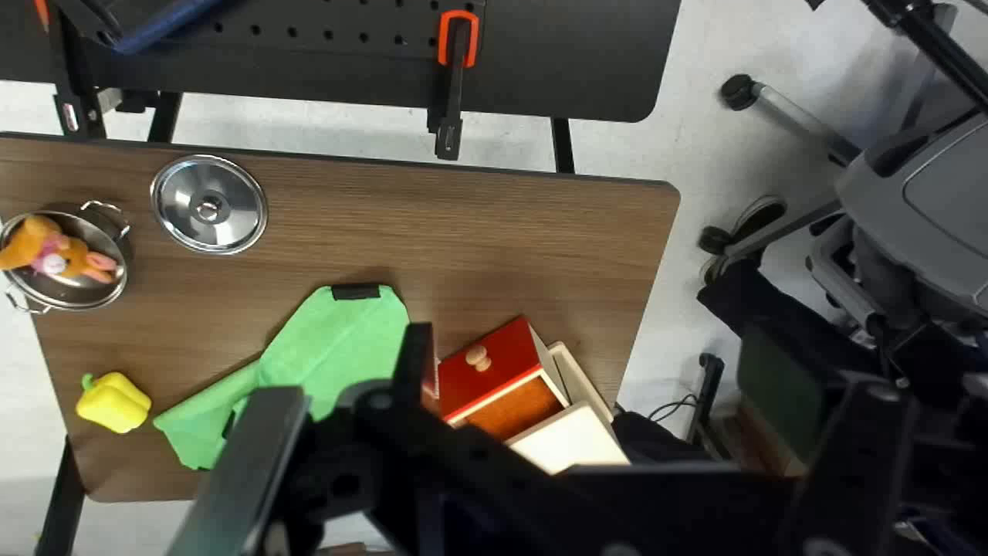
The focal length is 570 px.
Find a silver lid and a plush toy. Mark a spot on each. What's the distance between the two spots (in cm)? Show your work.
Silver lid: pixel (207, 195), depth ≈ 49.7 cm
Plush toy: pixel (42, 249), depth ≈ 46.2 cm
Offset across the image ≈ 12.7 cm
Depth offset = 49.7 - 46.2 = 3.5 cm
Straight-line distance = sqrt(offset across the image^2 + depth offset^2) = sqrt(12.7^2 + 3.5^2) = 13.2 cm
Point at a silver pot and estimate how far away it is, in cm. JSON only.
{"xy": [70, 294], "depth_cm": 51.4}
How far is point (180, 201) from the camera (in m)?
0.496
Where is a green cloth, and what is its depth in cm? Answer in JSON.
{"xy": [334, 348], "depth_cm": 59.1}
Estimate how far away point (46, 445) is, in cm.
154.0
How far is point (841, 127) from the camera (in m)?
1.277
